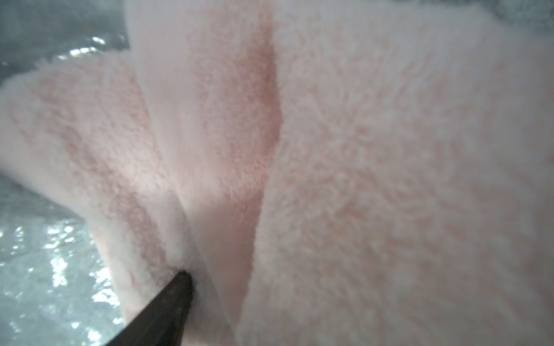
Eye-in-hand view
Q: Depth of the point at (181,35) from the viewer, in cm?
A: Approximately 7.2 cm
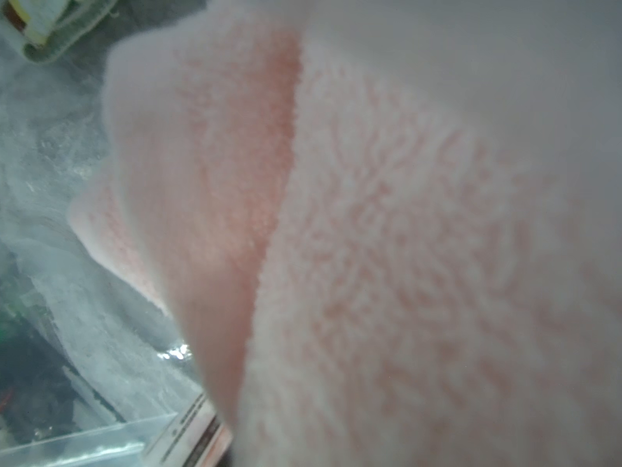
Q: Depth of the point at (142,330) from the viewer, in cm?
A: Approximately 15.4 cm
